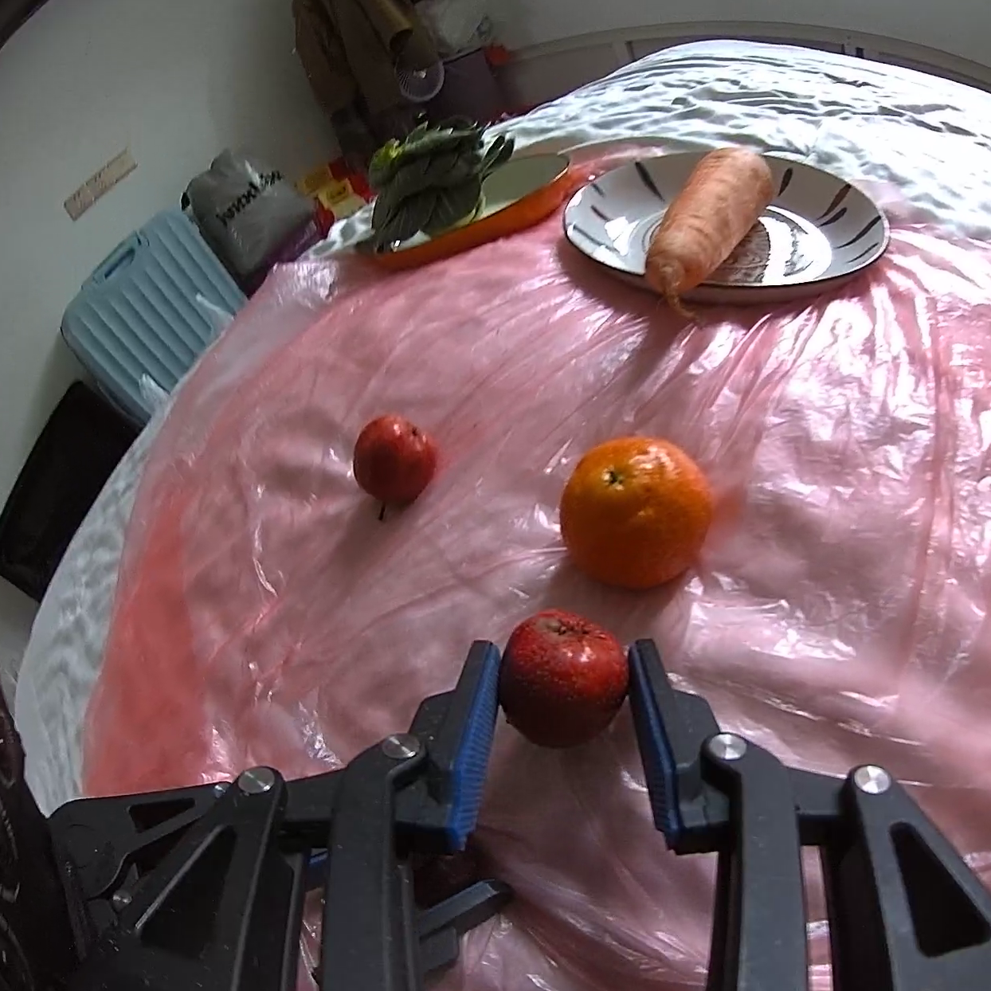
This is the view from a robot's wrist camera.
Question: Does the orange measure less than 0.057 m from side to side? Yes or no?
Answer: Yes.

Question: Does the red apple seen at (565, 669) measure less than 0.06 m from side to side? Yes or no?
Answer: Yes.

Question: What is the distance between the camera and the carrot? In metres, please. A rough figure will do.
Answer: Approximately 0.19 m.

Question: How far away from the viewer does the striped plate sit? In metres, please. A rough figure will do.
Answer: Approximately 0.23 m.

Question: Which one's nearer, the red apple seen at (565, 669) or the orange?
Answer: The red apple.

